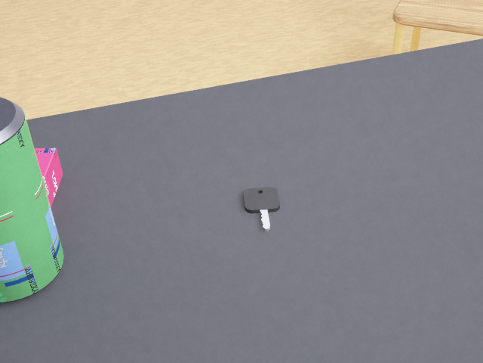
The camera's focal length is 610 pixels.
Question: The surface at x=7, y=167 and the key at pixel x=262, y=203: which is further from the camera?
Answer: key at pixel x=262, y=203

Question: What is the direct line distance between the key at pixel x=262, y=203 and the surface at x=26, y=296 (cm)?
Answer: 18.2

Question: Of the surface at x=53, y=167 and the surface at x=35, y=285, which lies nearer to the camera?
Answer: surface at x=35, y=285

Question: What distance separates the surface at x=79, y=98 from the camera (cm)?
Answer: 241.5

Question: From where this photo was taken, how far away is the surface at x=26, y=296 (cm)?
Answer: 39.7

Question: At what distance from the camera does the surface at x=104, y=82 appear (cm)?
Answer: 251.6

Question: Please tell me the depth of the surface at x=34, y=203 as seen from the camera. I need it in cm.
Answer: 37.3

